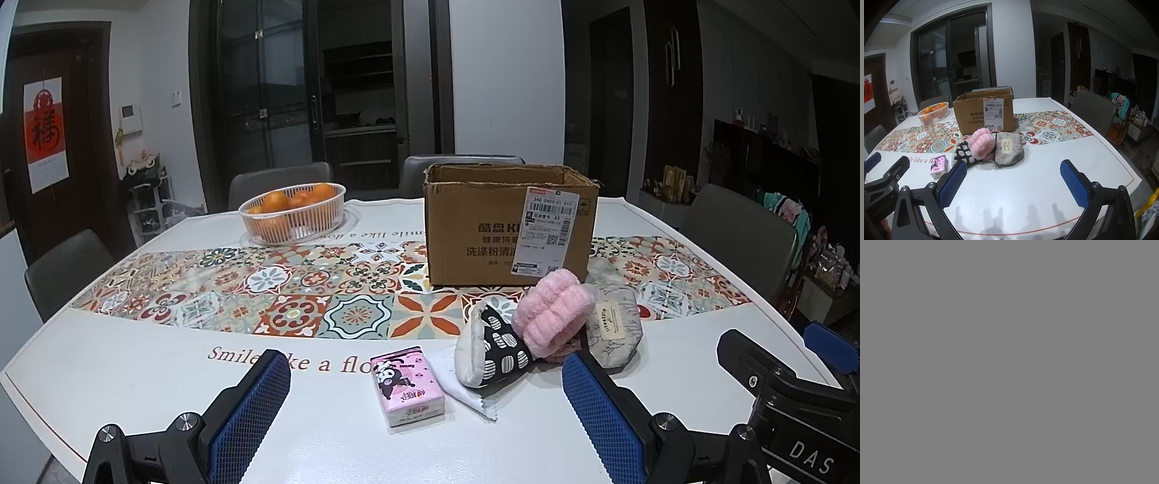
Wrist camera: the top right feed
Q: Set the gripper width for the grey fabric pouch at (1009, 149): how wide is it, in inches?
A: 3.0 inches
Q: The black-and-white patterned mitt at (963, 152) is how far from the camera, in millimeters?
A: 297 millimeters
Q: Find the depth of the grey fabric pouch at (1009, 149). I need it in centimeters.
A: 31.1 centimeters
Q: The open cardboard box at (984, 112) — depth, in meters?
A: 0.413 meters
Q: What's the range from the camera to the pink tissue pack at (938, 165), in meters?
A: 0.267 meters
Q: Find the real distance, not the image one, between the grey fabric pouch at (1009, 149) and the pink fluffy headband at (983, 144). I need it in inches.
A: 2.9 inches
